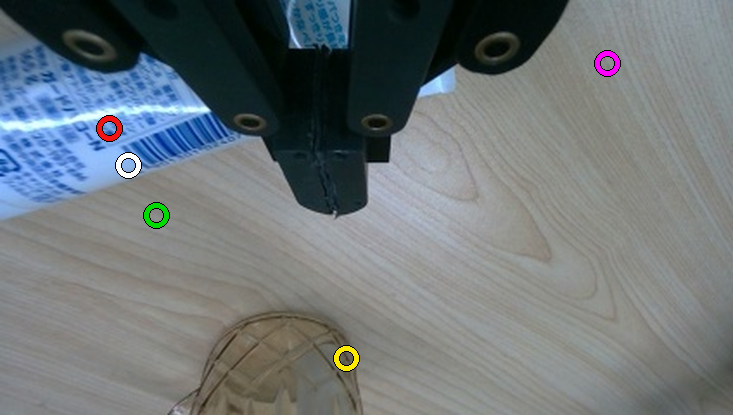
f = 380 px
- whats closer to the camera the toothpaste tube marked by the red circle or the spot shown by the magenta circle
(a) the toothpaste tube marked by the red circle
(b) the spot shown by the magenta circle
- a
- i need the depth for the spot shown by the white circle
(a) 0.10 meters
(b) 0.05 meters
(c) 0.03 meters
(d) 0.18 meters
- a
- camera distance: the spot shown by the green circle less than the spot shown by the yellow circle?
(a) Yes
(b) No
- a
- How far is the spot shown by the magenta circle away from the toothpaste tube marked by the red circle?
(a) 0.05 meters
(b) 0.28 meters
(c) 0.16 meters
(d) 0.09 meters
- c
